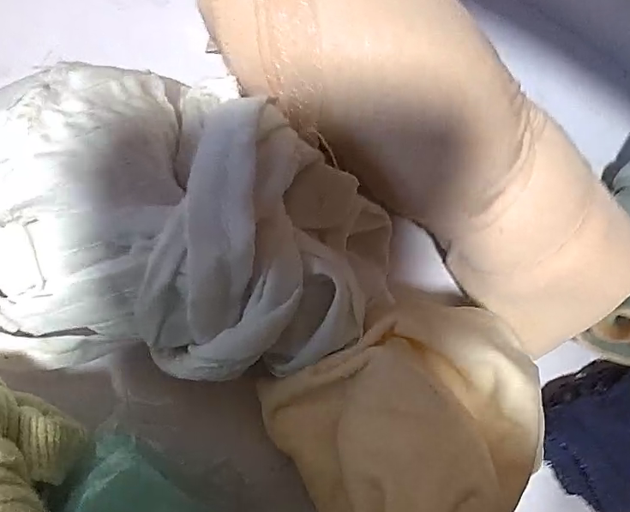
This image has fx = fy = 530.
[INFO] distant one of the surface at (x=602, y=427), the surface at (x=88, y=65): surface at (x=602, y=427)
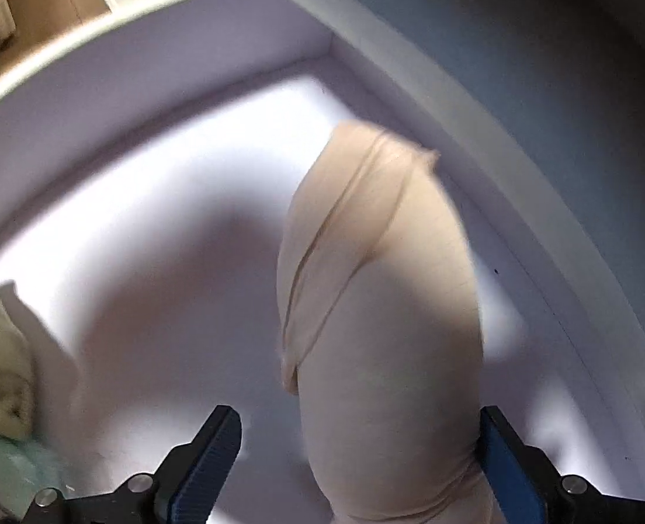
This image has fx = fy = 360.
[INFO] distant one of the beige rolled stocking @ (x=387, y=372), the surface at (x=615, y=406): surface at (x=615, y=406)
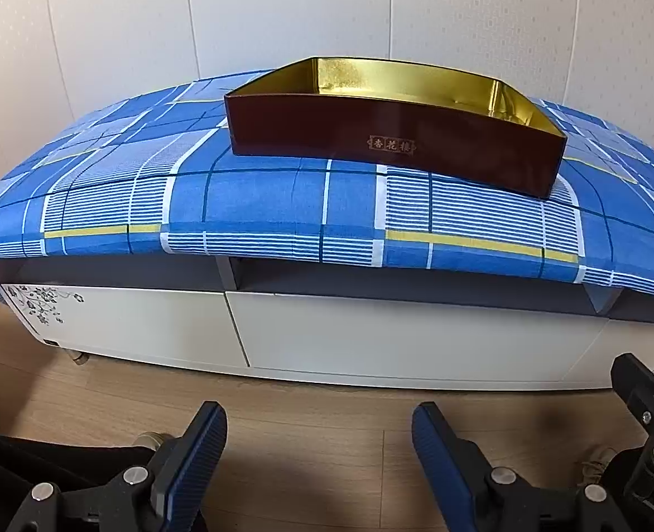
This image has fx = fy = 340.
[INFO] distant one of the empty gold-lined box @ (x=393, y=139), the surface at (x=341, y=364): surface at (x=341, y=364)
